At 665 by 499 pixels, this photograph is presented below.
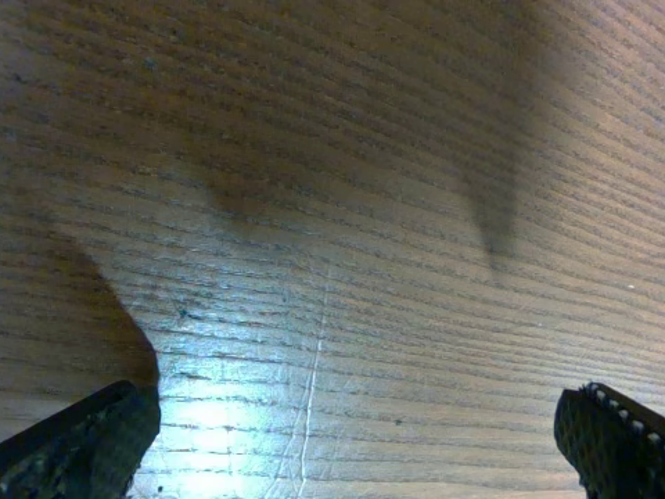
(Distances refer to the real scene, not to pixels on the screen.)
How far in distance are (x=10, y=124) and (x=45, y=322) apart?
38 millimetres

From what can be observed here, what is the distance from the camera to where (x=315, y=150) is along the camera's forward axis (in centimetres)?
9.6

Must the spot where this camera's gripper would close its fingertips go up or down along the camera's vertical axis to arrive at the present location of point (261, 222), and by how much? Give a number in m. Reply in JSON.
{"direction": "up", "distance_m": 0.040}

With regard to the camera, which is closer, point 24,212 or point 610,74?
point 24,212

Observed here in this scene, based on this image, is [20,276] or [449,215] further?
[449,215]

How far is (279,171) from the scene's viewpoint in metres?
0.095

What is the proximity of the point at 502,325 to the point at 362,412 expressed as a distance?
0.156 feet

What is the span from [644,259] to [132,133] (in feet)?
0.492

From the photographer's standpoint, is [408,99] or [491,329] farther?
[491,329]

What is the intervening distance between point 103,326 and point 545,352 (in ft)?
0.407

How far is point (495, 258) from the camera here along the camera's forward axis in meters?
0.120

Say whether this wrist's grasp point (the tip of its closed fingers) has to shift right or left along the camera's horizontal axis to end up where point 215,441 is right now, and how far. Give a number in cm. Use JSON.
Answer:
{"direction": "left", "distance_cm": 3.4}

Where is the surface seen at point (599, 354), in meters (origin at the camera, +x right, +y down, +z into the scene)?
(0.091, 0.036, 0.147)

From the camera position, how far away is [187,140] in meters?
0.088

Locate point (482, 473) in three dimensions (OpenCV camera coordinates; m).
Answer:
(0.051, 0.076, 0.149)

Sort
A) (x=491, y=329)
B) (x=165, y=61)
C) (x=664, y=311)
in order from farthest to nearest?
(x=664, y=311), (x=491, y=329), (x=165, y=61)

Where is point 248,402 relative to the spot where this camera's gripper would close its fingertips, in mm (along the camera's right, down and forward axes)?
(-26, 4, 17)

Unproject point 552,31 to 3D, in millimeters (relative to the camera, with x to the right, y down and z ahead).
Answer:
(52, -52, 103)

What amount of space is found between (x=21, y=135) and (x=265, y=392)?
0.074 metres

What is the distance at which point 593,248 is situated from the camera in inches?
5.11

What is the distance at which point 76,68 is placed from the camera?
0.261 feet

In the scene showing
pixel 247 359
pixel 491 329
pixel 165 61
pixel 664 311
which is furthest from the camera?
pixel 664 311

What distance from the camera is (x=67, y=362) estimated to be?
0.315ft

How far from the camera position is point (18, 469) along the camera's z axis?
0.066 metres

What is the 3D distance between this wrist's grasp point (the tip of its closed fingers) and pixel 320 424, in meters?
0.031

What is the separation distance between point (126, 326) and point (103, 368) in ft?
0.036

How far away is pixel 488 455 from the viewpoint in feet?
0.482
